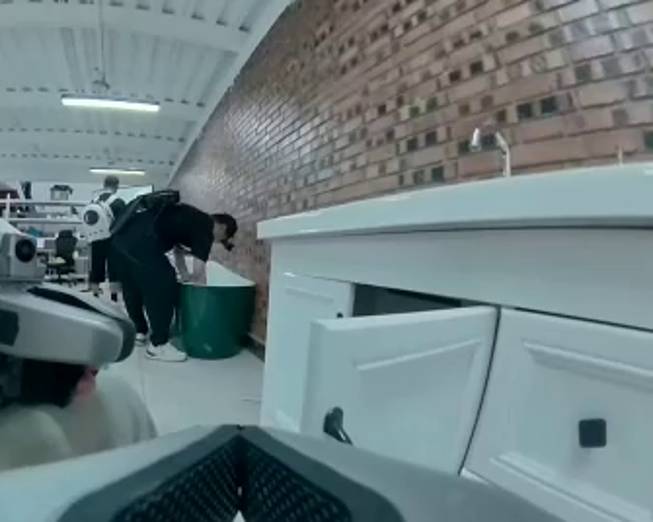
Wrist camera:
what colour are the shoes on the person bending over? The shoes are white.
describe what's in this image A wide-angle indoor view with a white cabinet whose door is ajar, a faucet above the counter, and a person in dark clothes bending over a large round container while someone else stands farther back.
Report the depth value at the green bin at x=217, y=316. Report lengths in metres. 1.79m
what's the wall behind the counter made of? Looks like brick
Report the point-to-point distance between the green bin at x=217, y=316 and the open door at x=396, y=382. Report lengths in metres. 1.73m
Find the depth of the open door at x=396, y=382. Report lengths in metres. 0.26m
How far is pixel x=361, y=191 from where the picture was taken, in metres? 1.25m
